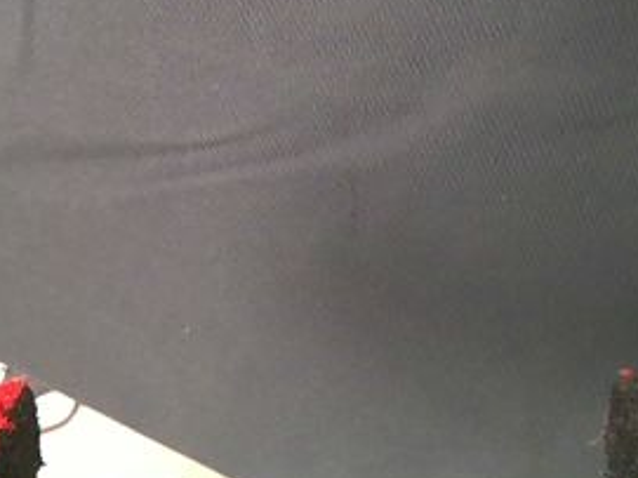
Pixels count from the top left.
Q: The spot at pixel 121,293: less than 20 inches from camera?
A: yes
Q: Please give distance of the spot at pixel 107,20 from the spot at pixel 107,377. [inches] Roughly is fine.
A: approx. 4 inches
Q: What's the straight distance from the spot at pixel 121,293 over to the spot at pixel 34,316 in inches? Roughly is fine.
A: approx. 1 inch
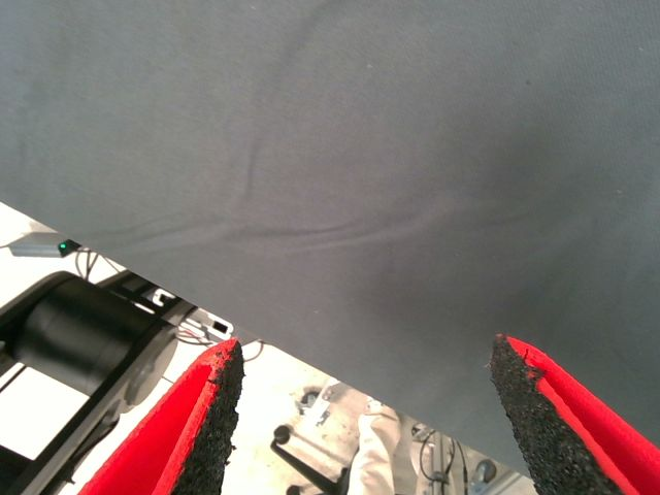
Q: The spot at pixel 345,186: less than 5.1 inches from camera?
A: no
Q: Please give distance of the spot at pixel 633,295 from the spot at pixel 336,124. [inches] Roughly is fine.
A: approx. 6 inches
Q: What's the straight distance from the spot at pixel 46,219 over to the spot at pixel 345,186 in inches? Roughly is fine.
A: approx. 7 inches
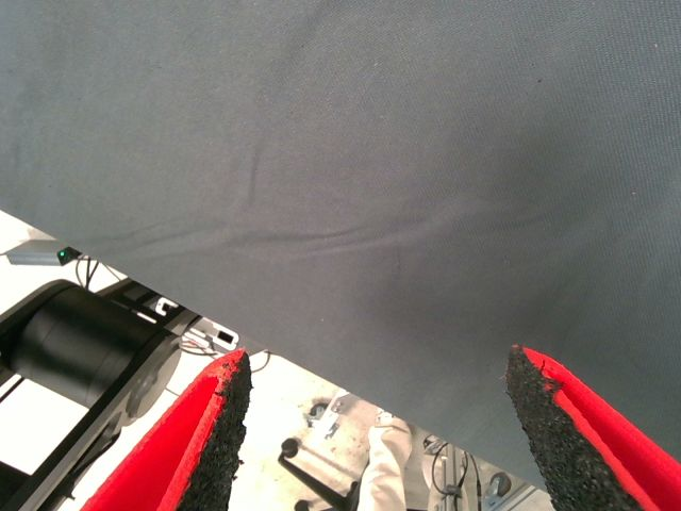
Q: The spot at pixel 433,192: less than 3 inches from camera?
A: no
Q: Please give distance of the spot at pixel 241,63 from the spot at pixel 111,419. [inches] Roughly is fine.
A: approx. 17 inches
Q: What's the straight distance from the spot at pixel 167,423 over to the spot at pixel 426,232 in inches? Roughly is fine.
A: approx. 5 inches
